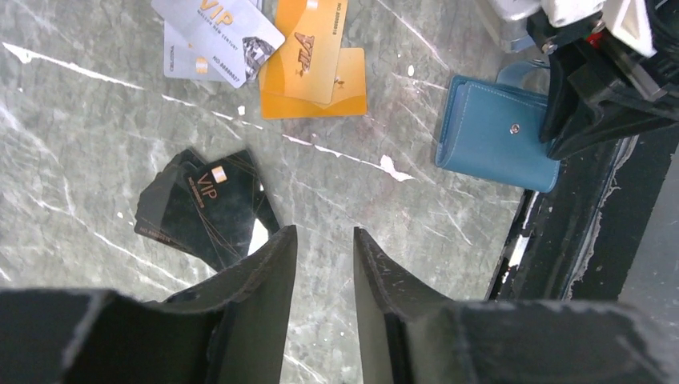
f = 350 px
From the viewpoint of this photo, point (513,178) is 11.4 in away.
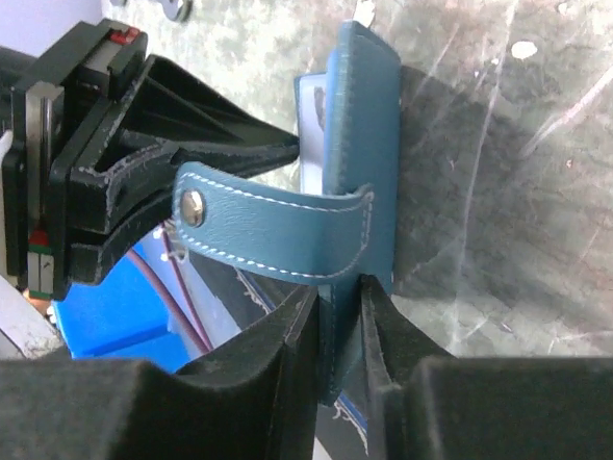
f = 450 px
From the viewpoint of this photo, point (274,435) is 2.6 in away.
